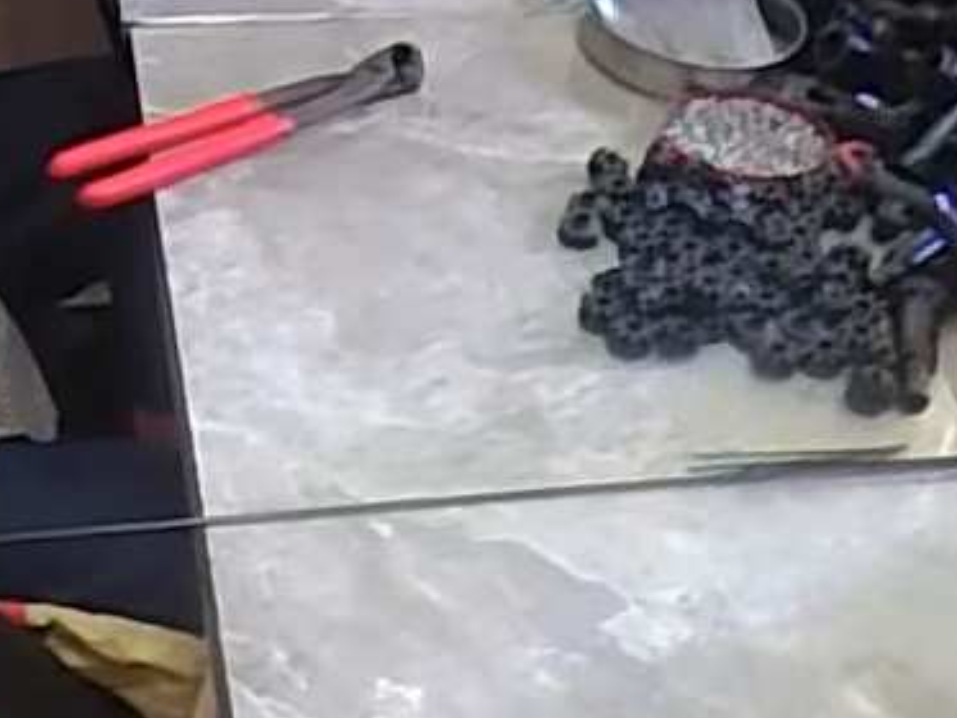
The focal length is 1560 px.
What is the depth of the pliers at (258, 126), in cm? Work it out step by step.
Edge pixels: (56, 181), (422, 67)
Real size parallel to the image plane ≈ 18.6 cm
Size in the image = sqrt((422 - 56)^2 + (181 - 67)^2) = 383 px
Depth = focal length * real size / size in the image = 1560 * 18.6 / 383 = 75.8 cm
